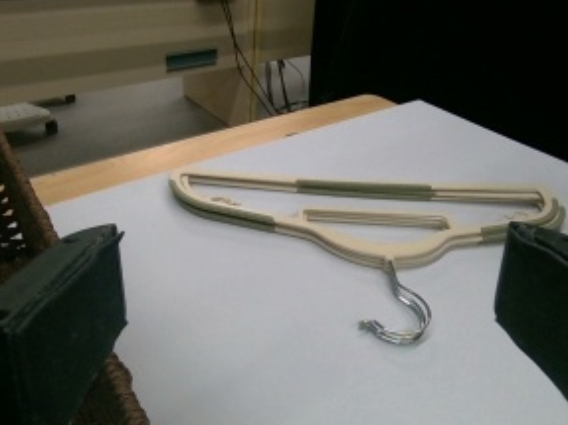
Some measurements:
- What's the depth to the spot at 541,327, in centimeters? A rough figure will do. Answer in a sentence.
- Seen from the camera, the spot at 541,327 lies at a depth of 9 cm.
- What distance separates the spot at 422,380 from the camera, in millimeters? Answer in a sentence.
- In camera coordinates, the spot at 422,380 has a depth of 296 mm.
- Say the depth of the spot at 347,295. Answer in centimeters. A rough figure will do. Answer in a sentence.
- Seen from the camera, the spot at 347,295 lies at a depth of 35 cm.
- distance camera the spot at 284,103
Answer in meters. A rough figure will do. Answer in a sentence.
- From where the picture was taken, the spot at 284,103 is about 2.05 m away.
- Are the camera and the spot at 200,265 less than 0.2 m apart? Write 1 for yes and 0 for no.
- 0
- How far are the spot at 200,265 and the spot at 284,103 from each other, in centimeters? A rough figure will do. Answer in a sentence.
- A straight line from the spot at 200,265 to the spot at 284,103 would be 178 cm long.
